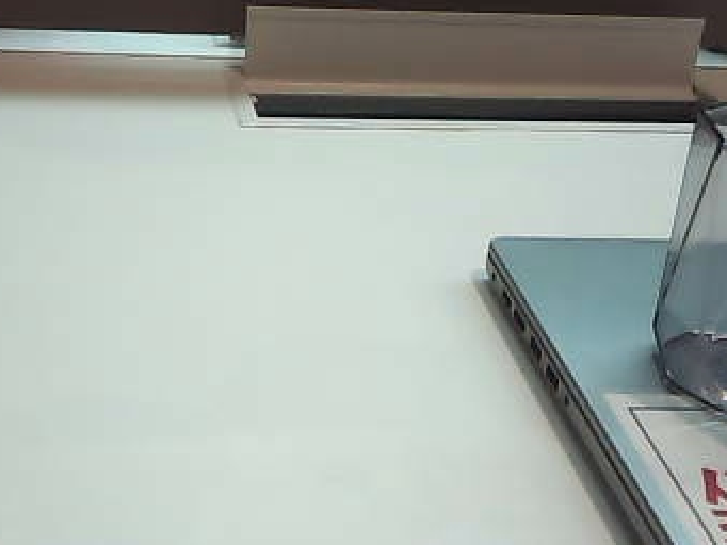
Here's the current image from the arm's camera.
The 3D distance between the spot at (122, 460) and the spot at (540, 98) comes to 530mm.
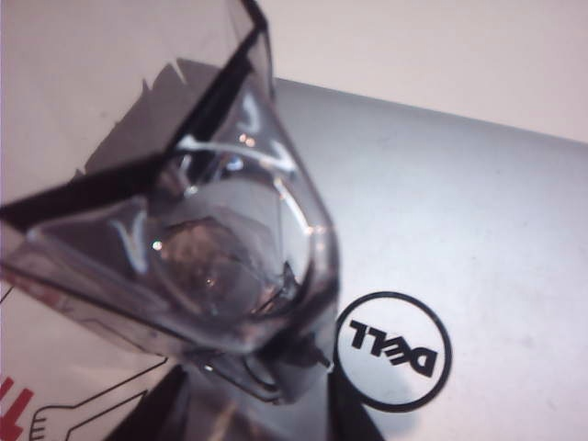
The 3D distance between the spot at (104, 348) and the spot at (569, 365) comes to 160mm.
